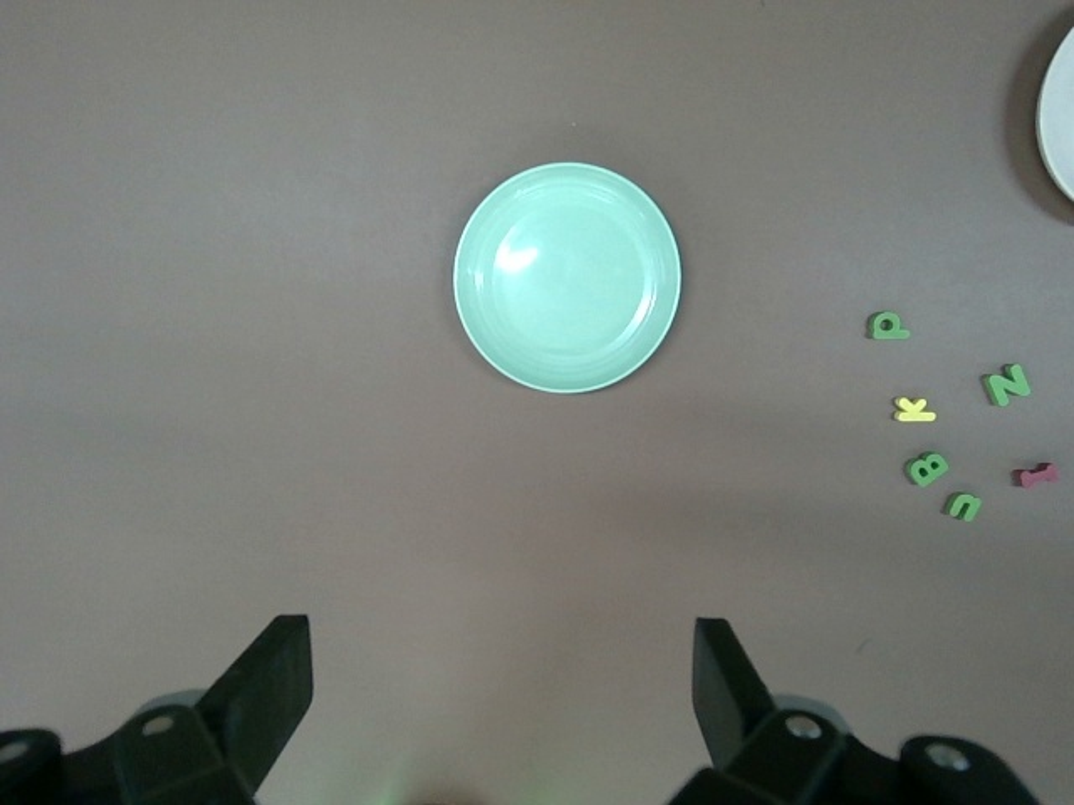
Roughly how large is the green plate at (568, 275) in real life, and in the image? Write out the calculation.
True span ≈ 19.9 cm
Edges: (568, 163), (568, 391)
Span in pixels = 391 - 163 = 228 px
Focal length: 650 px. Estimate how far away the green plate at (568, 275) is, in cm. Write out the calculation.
Distance = focal length × true span / span in pixels = 650 × 19.9 / 228 = 56.7 cm
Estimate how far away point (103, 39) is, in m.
0.58
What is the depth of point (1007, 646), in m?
0.63
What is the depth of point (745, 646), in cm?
64.4
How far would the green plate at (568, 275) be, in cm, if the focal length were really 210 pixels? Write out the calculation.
Distance = focal length × true span / span in pixels = 210 × 19.9 / 228 = 18.3 cm
